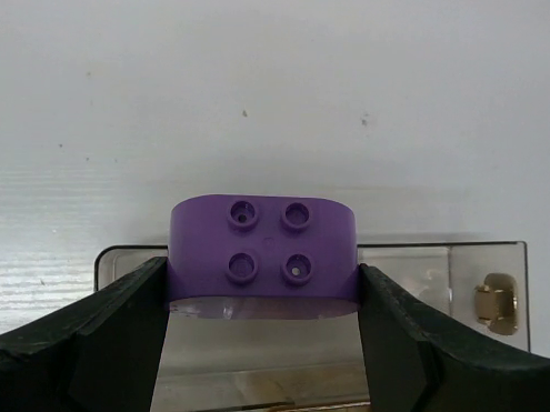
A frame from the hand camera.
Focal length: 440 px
The camera sees pixel column 547, row 51 at a depth of 33.9 cm.
The direct distance between pixel column 316, row 27 and pixel column 56, row 299 works out to 23.1 cm.
Of pixel column 306, row 120 and pixel column 25, row 173, the one in front from the camera's view is pixel column 25, row 173.
Between pixel column 326, row 49 and pixel column 547, row 51, the distance is 18.5 cm.
